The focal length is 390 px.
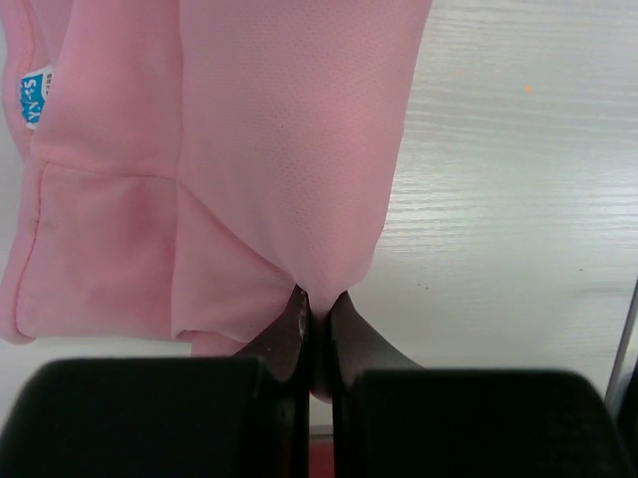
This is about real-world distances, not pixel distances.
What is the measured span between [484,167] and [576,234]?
0.067 meters

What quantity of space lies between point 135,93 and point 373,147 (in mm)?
113

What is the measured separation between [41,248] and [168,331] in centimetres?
7.0

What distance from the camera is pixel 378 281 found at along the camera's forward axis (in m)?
0.213

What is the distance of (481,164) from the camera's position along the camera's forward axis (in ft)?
0.646

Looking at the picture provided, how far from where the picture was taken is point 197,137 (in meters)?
0.152

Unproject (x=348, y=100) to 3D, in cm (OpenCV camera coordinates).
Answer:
(0.7, -4.0, 11.1)

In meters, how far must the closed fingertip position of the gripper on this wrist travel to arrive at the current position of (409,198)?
0.079

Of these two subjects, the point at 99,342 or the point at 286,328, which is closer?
the point at 286,328

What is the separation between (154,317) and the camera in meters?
0.194

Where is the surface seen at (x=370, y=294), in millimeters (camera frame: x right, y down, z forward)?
(25, 29, 215)

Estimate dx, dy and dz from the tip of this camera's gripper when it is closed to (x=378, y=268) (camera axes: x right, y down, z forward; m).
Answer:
(0.031, -0.004, 0.061)

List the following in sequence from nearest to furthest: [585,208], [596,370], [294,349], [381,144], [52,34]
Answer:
[294,349]
[381,144]
[52,34]
[585,208]
[596,370]

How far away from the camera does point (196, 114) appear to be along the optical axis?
0.146 m

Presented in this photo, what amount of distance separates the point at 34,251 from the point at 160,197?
6.5 centimetres

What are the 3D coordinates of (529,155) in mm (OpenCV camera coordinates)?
(104, -43, 197)

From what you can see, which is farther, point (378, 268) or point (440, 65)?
point (378, 268)

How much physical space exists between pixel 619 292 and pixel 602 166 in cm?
7.7

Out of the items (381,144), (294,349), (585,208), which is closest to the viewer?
(294,349)

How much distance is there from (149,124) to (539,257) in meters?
0.210

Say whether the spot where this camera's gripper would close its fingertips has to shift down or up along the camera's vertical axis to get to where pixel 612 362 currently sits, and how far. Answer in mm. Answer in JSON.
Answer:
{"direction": "down", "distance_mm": 57}

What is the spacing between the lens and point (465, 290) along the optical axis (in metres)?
0.218

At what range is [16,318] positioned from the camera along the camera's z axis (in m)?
0.188

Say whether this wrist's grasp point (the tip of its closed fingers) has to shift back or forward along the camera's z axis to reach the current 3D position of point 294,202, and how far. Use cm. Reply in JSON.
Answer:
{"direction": "back", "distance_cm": 3.2}

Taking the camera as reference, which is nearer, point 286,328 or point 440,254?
point 286,328

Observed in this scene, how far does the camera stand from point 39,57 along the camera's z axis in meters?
0.167

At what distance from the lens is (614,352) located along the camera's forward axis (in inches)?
9.34
